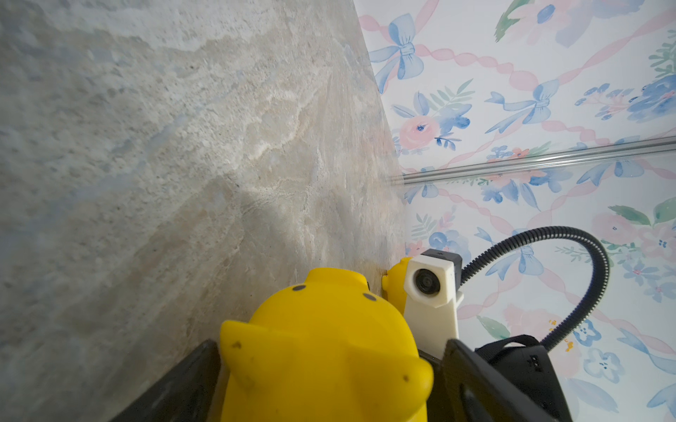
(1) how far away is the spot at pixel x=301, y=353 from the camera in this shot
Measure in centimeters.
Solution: It's roughly 8.0 centimeters from the lens.
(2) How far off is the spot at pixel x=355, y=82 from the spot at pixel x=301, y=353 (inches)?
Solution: About 15.7 inches, straight-line.
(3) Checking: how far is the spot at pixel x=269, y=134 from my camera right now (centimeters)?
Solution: That's 17.5 centimeters.
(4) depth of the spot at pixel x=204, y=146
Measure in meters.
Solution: About 0.125 meters.
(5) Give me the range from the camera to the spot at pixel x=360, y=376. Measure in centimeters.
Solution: It's 7.7 centimeters away.
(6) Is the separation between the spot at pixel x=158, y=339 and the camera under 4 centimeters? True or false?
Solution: False
